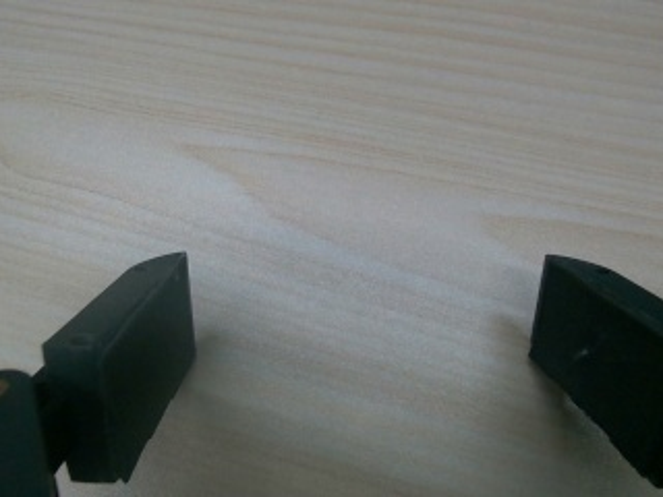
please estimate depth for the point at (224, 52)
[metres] 0.154 metres
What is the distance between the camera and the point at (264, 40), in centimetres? 15.7 centimetres
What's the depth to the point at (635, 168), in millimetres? 131 millimetres
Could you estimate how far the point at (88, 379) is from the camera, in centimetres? 5.9 centimetres
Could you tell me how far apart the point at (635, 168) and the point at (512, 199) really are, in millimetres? 39 millimetres
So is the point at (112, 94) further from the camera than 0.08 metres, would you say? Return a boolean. true
